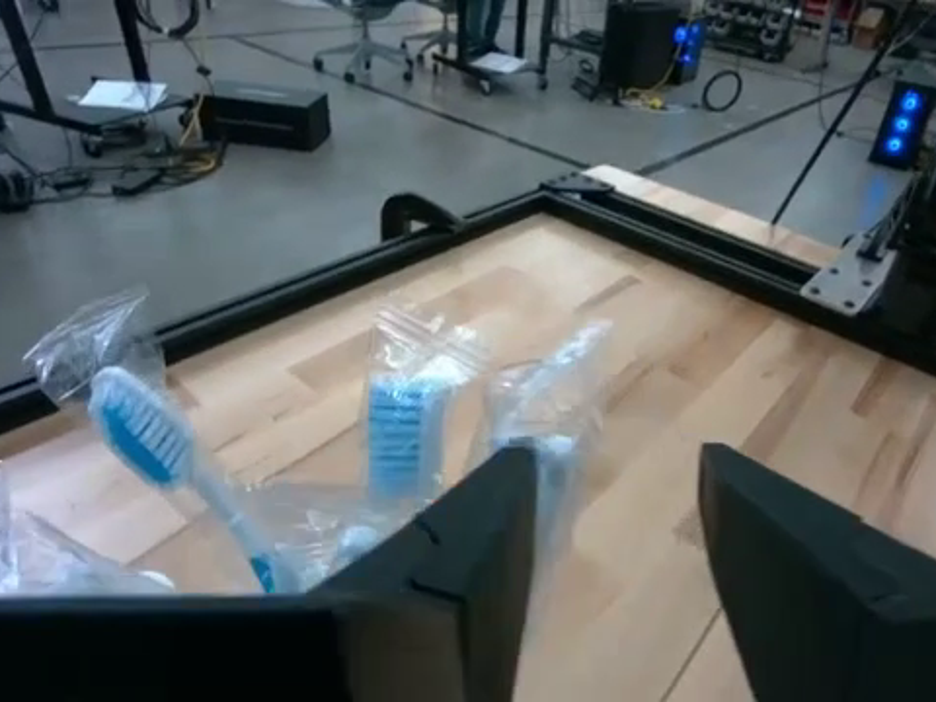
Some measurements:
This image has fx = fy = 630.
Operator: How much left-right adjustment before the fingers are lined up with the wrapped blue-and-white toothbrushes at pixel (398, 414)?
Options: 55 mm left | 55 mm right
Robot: 55 mm left
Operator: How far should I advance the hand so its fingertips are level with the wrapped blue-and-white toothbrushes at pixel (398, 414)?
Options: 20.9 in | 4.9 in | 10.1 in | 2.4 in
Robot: 2.4 in
